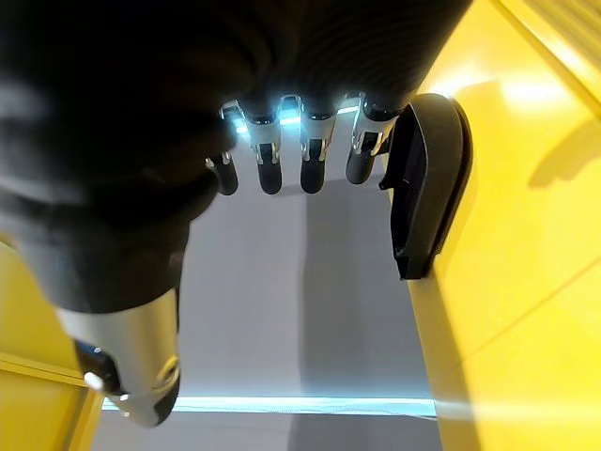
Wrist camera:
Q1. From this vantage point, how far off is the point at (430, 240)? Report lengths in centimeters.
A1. Roughly 40.7 centimeters from the viewpoint.

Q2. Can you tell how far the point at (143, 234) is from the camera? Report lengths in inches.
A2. 2.4 inches.

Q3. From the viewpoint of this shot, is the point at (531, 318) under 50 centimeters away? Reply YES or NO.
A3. YES

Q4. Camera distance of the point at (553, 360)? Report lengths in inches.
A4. Roughly 8.7 inches.

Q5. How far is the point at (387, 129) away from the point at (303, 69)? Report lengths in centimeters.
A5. Around 8.4 centimeters.

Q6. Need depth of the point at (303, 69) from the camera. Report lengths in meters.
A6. 0.068 meters, roughly.

